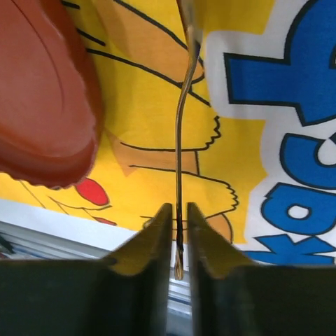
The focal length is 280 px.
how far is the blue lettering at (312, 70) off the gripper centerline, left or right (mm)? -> Roughly 49 millimetres to the right.
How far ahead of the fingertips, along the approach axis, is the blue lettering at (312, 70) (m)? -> Close to 0.010 metres.
